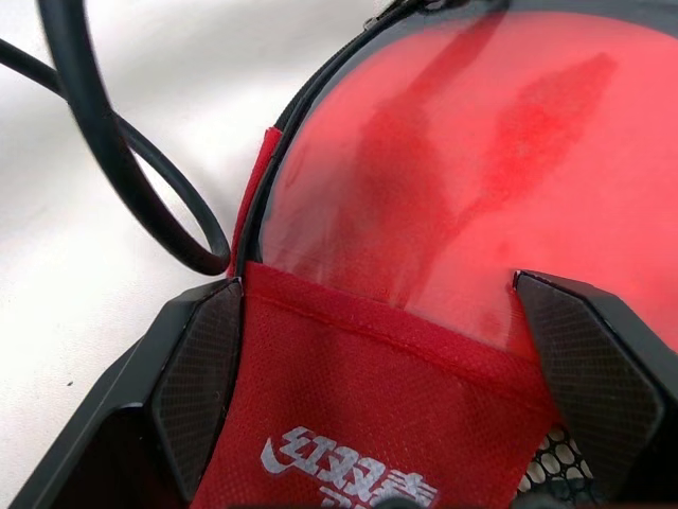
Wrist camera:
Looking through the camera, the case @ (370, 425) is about 8.9 centimeters away.
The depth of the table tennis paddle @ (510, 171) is 11.0 centimeters.
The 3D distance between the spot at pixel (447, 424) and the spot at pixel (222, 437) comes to 4.8 centimeters.
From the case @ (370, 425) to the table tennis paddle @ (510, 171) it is 7.3 centimeters.
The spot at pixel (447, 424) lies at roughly 8.7 centimeters from the camera.
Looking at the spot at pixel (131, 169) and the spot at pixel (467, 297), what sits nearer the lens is the spot at pixel (131, 169).
